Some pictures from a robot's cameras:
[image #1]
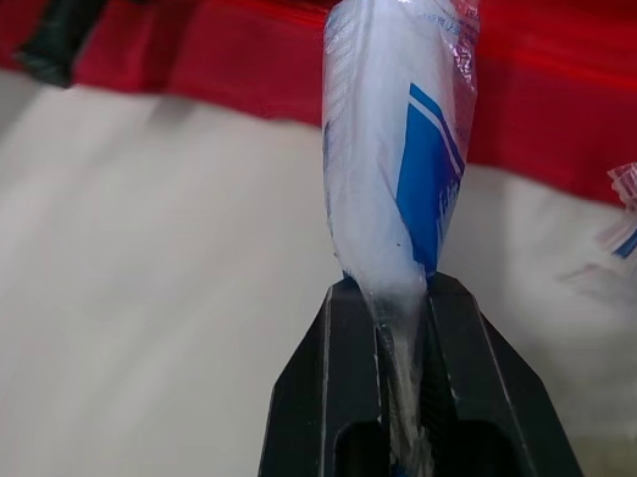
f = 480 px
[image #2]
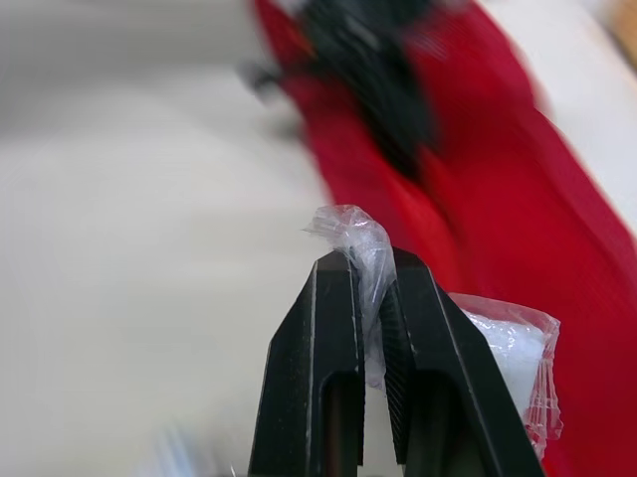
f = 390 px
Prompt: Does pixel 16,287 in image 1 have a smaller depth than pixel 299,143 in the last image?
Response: yes

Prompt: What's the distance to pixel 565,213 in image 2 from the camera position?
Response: 21.4 cm

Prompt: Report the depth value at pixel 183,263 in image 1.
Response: 13.8 cm

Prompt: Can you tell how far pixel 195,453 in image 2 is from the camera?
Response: 12.3 cm

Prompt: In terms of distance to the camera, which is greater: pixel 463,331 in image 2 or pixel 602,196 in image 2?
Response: pixel 602,196 in image 2

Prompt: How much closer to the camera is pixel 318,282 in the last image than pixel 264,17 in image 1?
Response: 8.6 cm

